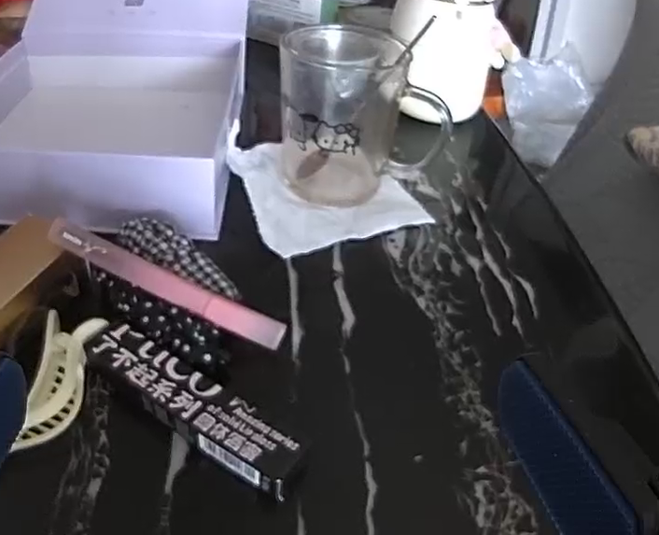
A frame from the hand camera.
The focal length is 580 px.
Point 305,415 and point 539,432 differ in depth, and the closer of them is point 539,432.
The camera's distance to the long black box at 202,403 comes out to 24.4 cm.
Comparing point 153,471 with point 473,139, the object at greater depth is point 473,139.
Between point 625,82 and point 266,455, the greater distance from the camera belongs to point 625,82.
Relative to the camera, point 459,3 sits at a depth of 43.9 cm.
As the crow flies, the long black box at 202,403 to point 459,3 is 37.9 cm.
